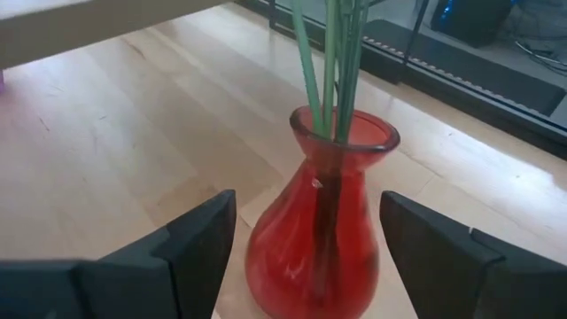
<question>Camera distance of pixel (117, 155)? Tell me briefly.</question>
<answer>That's 23.5 cm.</answer>
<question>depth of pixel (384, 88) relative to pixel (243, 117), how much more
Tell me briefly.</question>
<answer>4.2 cm farther.</answer>
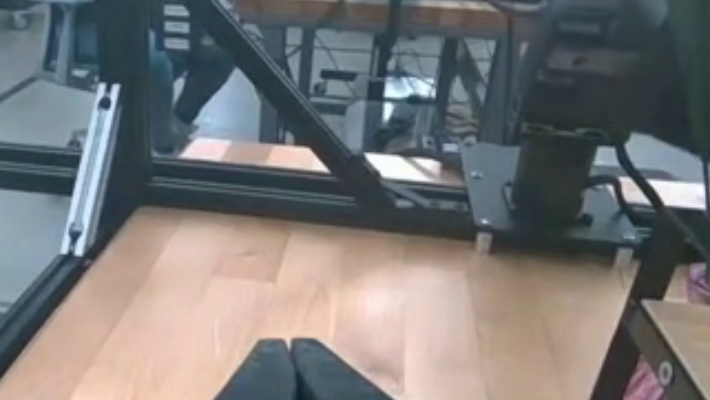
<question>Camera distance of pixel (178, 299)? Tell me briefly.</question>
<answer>That's 48.2 cm.</answer>
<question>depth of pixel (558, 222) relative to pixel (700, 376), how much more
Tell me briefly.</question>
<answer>39.4 cm farther.</answer>
